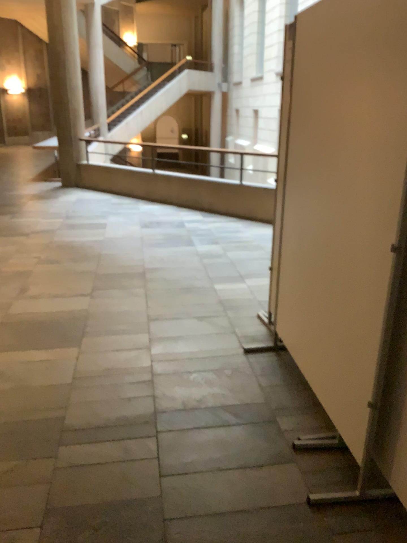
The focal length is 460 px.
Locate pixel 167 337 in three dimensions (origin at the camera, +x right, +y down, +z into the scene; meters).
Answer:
(-0.25, 0.46, 3.12)

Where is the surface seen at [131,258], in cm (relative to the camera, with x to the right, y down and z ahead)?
(-75, -11, 469)

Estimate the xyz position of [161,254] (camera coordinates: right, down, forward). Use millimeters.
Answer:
(-459, -163, 4844)

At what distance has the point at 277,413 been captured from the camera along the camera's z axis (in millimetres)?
2350

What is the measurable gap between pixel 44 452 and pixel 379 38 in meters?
2.15

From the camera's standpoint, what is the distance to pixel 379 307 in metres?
1.61

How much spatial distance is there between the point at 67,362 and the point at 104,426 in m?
0.68

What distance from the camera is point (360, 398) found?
1.77 meters

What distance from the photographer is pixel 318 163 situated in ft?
6.88

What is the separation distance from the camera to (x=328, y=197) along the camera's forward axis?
1.99m

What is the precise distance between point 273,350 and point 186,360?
22.4 inches

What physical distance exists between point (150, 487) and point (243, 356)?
1.17 metres

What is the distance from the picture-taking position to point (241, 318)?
341 cm

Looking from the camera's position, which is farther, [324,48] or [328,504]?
[324,48]

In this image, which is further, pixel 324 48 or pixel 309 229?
pixel 309 229

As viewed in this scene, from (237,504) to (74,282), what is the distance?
2.73 metres

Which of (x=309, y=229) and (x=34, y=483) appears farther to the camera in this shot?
(x=309, y=229)

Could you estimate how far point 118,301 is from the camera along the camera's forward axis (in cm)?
368

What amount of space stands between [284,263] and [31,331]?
5.95 ft

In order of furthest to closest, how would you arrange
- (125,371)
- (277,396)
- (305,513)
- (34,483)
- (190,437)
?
(125,371)
(277,396)
(190,437)
(34,483)
(305,513)

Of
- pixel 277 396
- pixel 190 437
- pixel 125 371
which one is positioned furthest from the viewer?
pixel 125 371

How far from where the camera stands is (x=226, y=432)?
2.21 metres

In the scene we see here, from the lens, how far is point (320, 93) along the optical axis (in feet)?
6.70
